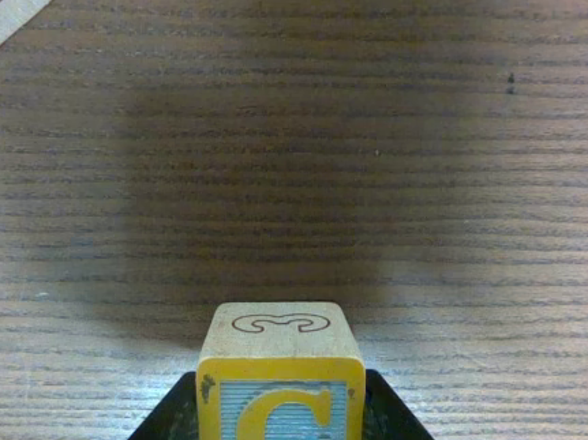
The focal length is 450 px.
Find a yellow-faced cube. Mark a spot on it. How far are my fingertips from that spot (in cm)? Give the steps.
Where the fingertips would meet: pixel (266, 400), depth ≈ 9.5 cm
Yellow-faced cube: pixel (281, 365), depth ≈ 7.6 cm
Ahead = object depth - fingertip depth = 7.6 - 9.5 = -1.9 cm
Right of the fingertips ≈ 0.3 cm
Down from the fingertips ≈ -1.3 cm
Straight-line distance = √(ahead² + right² + down²) = √((-1.9)² + 0.3² + (-1.3)²) = 2.3 cm
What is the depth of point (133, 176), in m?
0.099
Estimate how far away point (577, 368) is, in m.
0.113
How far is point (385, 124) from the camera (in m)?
0.098
